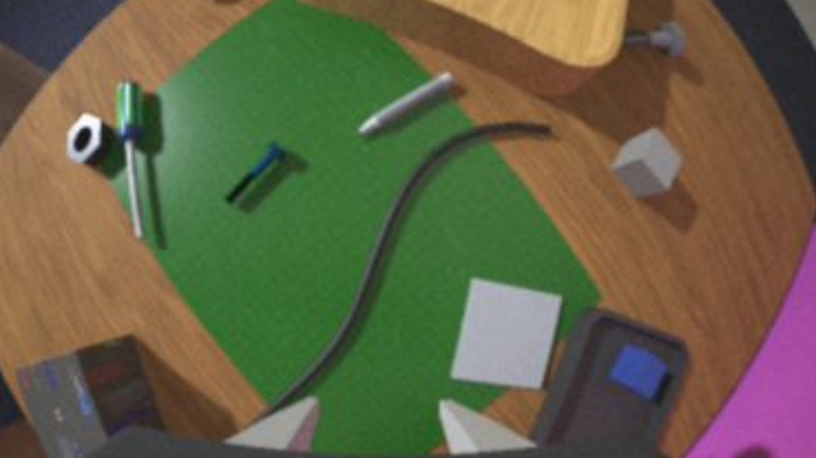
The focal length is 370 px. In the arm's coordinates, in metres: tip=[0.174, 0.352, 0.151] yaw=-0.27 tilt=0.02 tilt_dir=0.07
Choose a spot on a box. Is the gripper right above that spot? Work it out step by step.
Box: at (87, 399)
Going straight down, the gripper lands at: (375, 352)
Error right in the image ≈ -0.191 m
Error up in the image ≈ -0.031 m
Image right, in the arm's axes = (cos(yaw), sin(yaw)) = (cos(-0.27), sin(-0.27)) = (0.964, -0.267)
Image up, in the arm's axes = (-sin(yaw), cos(yaw)) = (0.267, 0.964)
Move = error right × image right + error up × image up = -0.191 × (0.964, -0.267) + (-0.031) × (0.267, 0.964) = (-0.192, 0.021) m
Goal = tip + move = (0.174, 0.352) + (-0.192, 0.021) = (-0.018, 0.373) m
Distance to move = √((-0.192)² + 0.021²) = 0.193 m
Lined up (within 0.02 m)? 0.193 ≥ 0.02, so no
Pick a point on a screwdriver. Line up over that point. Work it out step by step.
Screwdriver: at (131, 136)
Going straight down, the gripper lands at: (375, 352)
Error right in the image ≈ -0.194 m
Error up in the image ≈ 0.157 m
Image right, in the arm's axes = (cos(yaw), sin(yaw)) = (cos(-0.27), sin(-0.27)) = (0.964, -0.267)
Image up, in the arm's axes = (-sin(yaw), cos(yaw)) = (0.267, 0.964)
Move = error right × image right + error up × image up = -0.194 × (0.964, -0.267) + 0.157 × (0.267, 0.964) = (-0.145, 0.203) m
Goal = tip + move = (0.174, 0.352) + (-0.145, 0.203) = (0.029, 0.555) m
Distance to move = √((-0.145)² + 0.203²) = 0.249 m
Already lined up (within 0.02 m)? 0.249 ≥ 0.02, so no
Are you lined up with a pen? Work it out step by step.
Pen: at (408, 102)
Going straight down, the gripper lands at: (375, 352)
Error right in the image ≈ 0.019 m
Error up in the image ≈ 0.175 m
Image right, in the arm's axes = (cos(yaw), sin(yaw)) = (cos(-0.27), sin(-0.27)) = (0.964, -0.267)
Image up, in the arm's axes = (-sin(yaw), cos(yaw)) = (0.267, 0.964)
Move = error right × image right + error up × image up = 0.019 × (0.964, -0.267) + 0.175 × (0.267, 0.964) = (0.065, 0.164) m
Goal = tip + move = (0.174, 0.352) + (0.065, 0.164) = (0.239, 0.516) m
Distance to move = √(0.065² + 0.164²) = 0.176 m
Lined up (within 0.02 m)? 0.176 ≥ 0.02, so no
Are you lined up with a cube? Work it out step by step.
Cube: at (637, 370)
Going straight down, the gripper lands at: (375, 352)
Error right in the image ≈ 0.198 m
Error up in the image ≈ -0.015 m
Image right, in the arm's axes = (cos(yaw), sin(yaw)) = (cos(-0.27), sin(-0.27)) = (0.964, -0.267)
Image up, in the arm's axes = (-sin(yaw), cos(yaw)) = (0.267, 0.964)
Move = error right × image right + error up × image up = 0.198 × (0.964, -0.267) + (-0.015) × (0.267, 0.964) = (0.187, -0.067) m
Goal = tip + move = (0.174, 0.352) + (0.187, -0.067) = (0.361, 0.285) m
Distance to move = √(0.187² + (-0.067)²) = 0.199 m
Lined up (within 0.02 m)? 0.199 ≥ 0.02, so no
